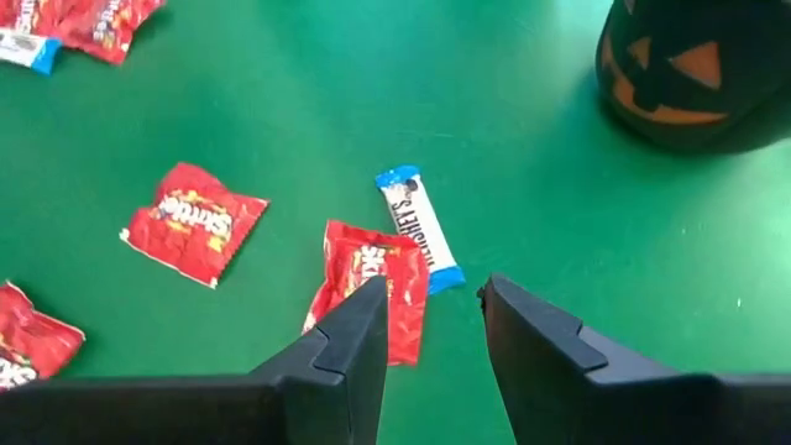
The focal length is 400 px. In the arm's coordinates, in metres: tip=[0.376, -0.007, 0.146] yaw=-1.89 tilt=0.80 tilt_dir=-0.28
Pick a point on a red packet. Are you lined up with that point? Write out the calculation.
Red packet: at (40, 340)
Spot straight below the gripper: (427, 359)
Offset right in the picture ≈ -0.236 m
Offset up in the picture ≈ 0.007 m
Picture right, in the arm's axes = (cos(yaw), sin(yaw)) = (cos(-1.89), sin(-1.89)) = (-0.314, -0.949)
Picture up, in the arm's axes = (-sin(yaw), cos(yaw)) = (0.949, -0.314)
Move = offset right × picture right + offset up × picture up = -0.236 × (-0.314, -0.949) + 0.007 × (0.949, -0.314) = (0.081, 0.222) m
New position = tip + move = (0.376, -0.007) + (0.081, 0.222) = (0.457, 0.215) m
Length of the move = √(0.081² + 0.222²) = 0.236 m
Lined up (within 0.02 m)? 0.236 ≥ 0.02, so no
